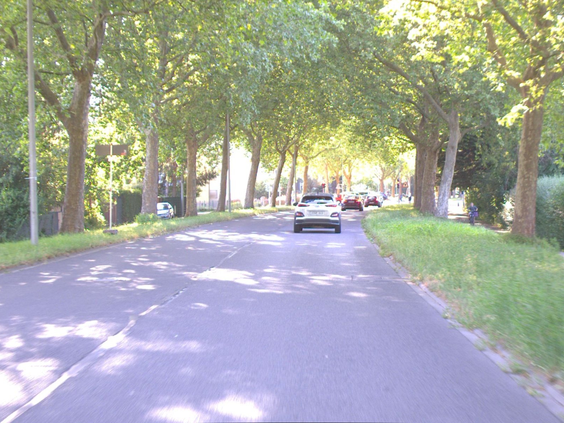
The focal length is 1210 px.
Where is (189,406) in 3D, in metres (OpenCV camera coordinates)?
(-0.65, 1.37, 8.51)

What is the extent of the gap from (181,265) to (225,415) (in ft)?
53.1

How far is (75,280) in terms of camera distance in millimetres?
19988

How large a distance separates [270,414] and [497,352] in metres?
4.01

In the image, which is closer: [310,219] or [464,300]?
[464,300]

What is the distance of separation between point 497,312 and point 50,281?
9042 mm

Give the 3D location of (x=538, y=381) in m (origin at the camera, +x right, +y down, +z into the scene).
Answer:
(2.05, 1.35, 9.66)

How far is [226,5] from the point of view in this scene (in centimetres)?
3926

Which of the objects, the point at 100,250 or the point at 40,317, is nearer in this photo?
the point at 40,317

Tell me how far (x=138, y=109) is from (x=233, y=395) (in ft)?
138

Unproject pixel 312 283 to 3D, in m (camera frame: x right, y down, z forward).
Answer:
(0.50, 1.18, 19.77)

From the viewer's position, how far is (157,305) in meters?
16.0

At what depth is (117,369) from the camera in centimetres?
1019

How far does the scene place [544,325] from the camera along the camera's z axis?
10113mm

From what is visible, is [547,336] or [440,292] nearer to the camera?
[547,336]

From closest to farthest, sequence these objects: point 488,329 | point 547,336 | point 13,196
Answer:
1. point 547,336
2. point 488,329
3. point 13,196

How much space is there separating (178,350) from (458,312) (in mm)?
4849

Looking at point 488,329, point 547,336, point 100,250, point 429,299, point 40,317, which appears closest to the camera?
point 547,336

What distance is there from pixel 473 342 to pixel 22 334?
4668 millimetres

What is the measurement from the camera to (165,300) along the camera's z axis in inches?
648

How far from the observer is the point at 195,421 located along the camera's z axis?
8047 mm

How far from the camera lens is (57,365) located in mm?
10403

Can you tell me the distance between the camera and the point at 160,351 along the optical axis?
37.1 ft
